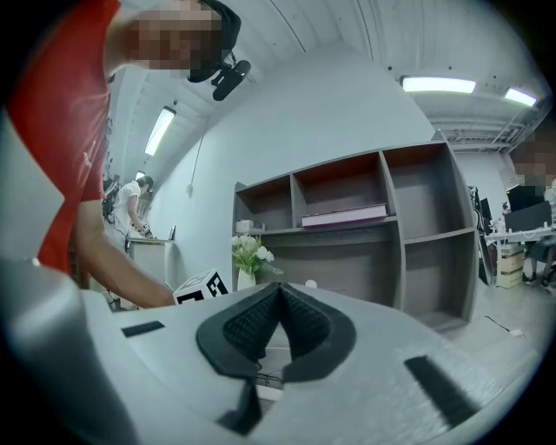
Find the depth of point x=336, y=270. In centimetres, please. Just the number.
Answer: 45.8
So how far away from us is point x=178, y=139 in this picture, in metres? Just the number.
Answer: 1.913
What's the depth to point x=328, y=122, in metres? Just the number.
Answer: 0.580
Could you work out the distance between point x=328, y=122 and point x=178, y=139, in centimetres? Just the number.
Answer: 276.9
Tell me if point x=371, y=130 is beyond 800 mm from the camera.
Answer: No.
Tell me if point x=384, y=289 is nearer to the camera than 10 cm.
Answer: No.
